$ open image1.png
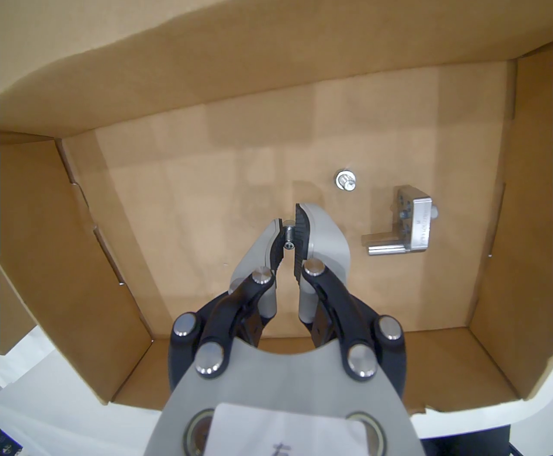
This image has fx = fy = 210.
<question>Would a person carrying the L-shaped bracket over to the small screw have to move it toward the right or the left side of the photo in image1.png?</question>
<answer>left</answer>
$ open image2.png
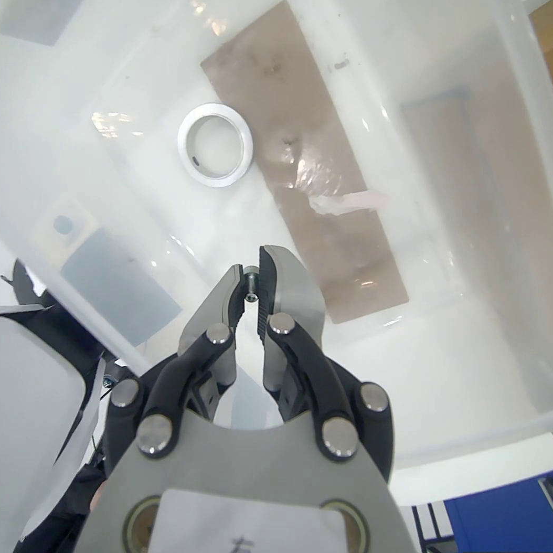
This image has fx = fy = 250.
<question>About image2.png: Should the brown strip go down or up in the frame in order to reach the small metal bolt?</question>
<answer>down</answer>
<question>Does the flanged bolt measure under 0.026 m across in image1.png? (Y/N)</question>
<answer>Y</answer>
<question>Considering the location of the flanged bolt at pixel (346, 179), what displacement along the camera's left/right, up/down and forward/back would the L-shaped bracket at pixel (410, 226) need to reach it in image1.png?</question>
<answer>left: 0.037 m / up: 0.029 m / forward: 0.004 m</answer>
